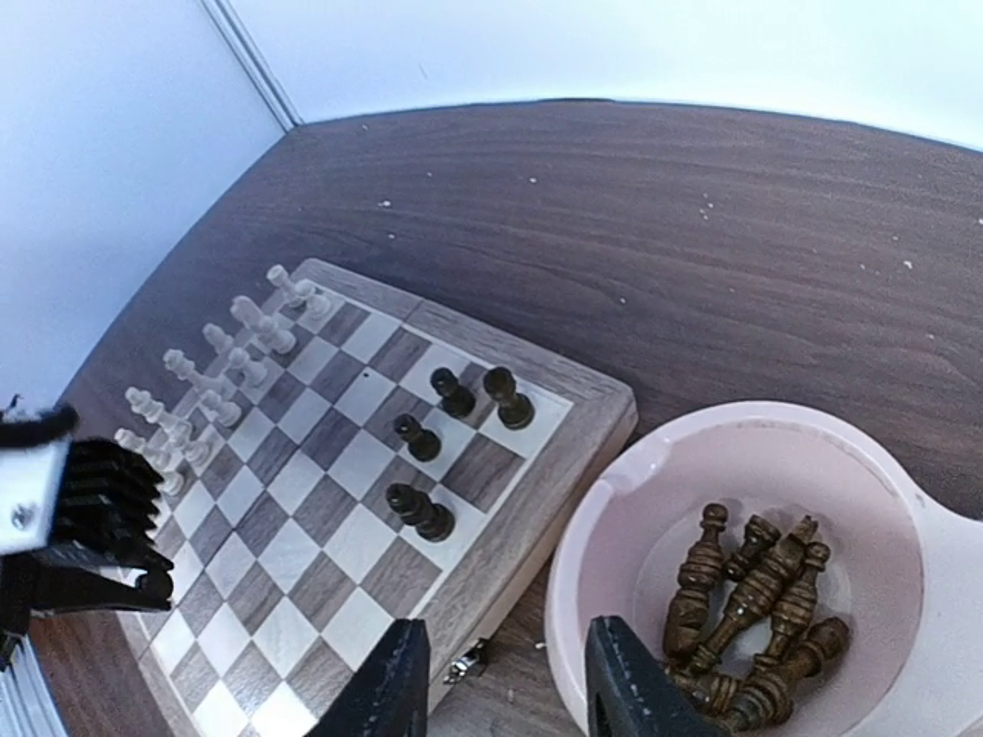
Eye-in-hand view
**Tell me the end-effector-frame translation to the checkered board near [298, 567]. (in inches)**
left: 4 inches, down: 4 inches, forward: 4 inches

